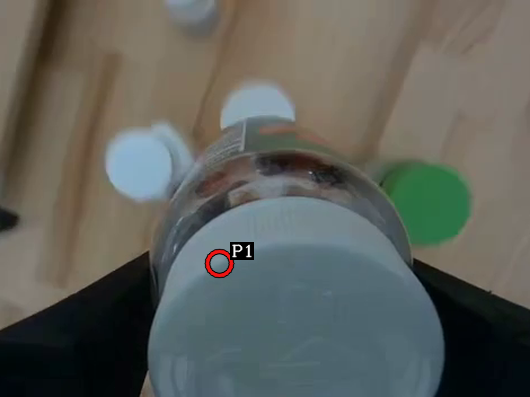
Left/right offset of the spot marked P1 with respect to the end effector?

1.4 cm left, roughly.

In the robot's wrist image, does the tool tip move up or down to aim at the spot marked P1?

I'd say up.

